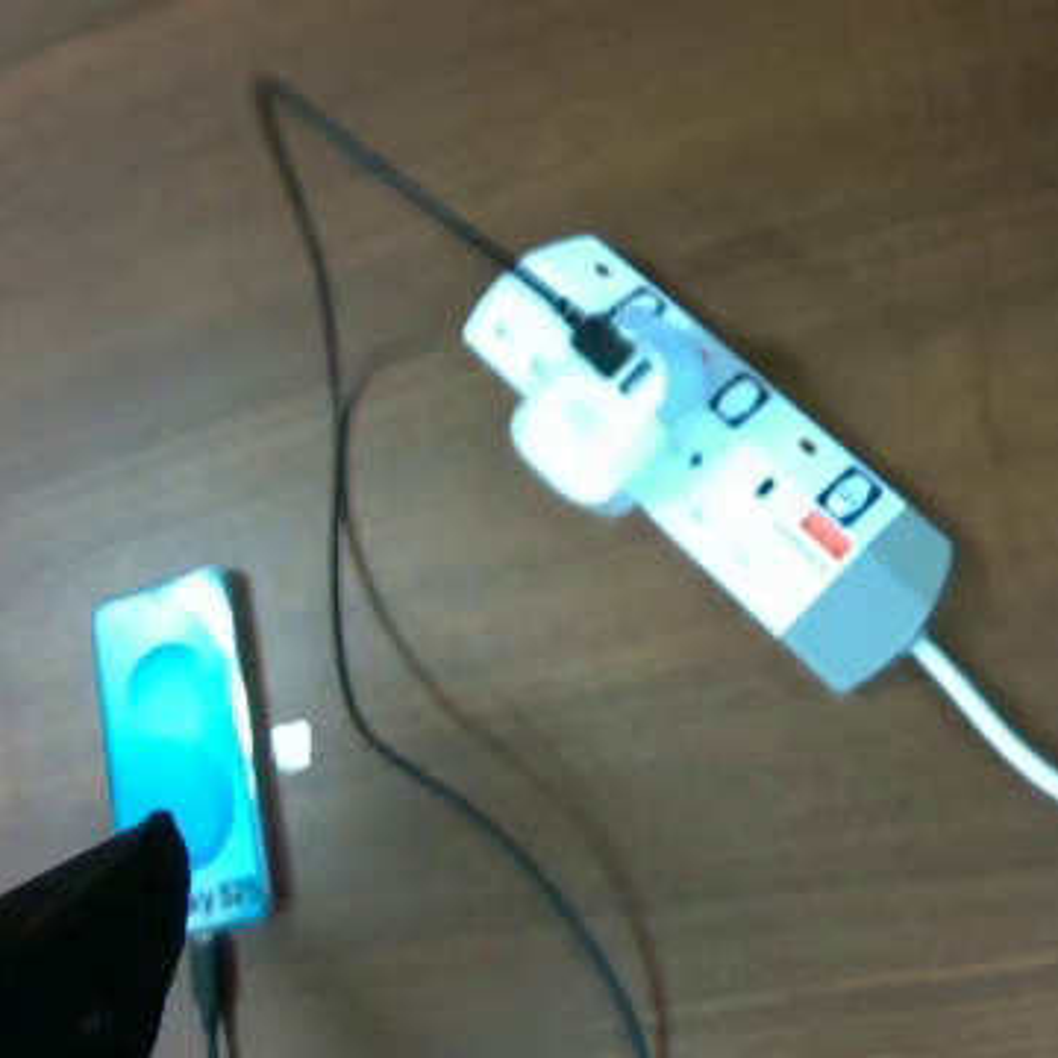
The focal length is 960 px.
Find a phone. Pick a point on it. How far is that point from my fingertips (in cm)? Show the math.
Where the fingertips would meet: pixel (644, 876), depth ~ 9.5 cm
Phone: pixel (174, 695), depth ~ 40.1 cm
Ahead = object depth - fingertip depth = 40.1 - 9.5 = 30.6 cm
Right of the fingertips ~ -19.9 cm
Down from the fingertips ~ 3.6 cm
Straight-line distance = sqrt(ahead**2 + right**2 + down**2) = sqrt(30.6**2 + (-19.9)**2 + 3.6**2) = 36.7 cm
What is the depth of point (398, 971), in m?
0.36
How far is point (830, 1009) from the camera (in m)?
0.33
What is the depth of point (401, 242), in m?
0.43
